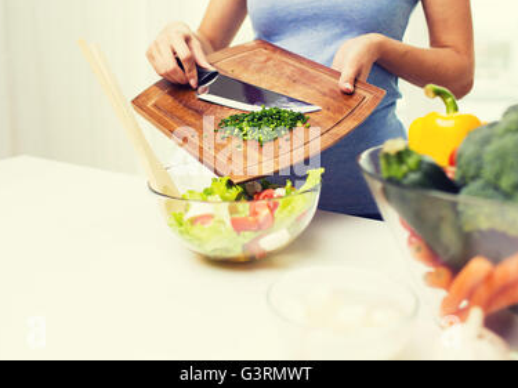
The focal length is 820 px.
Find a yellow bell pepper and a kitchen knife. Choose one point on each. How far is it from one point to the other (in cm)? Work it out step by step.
Yellow bell pepper: at (441, 129), depth ≈ 93.7 cm
Kitchen knife: at (243, 94), depth ≈ 129.1 cm
Offset in the image plane ≈ 23.6 cm
Depth offset = 129.1 - 93.7 = 35.4 cm
Total distance = sqrt(offset in the image plane^2 + depth offset^2) = sqrt(23.6^2 + 35.4^2) = 42.5 cm
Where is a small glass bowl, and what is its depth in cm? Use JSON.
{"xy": [343, 314], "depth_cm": 79.1}
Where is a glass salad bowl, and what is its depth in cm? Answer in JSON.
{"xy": [238, 217], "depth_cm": 97.2}
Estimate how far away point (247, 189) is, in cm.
111.9
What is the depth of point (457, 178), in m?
0.784
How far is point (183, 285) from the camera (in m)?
0.985
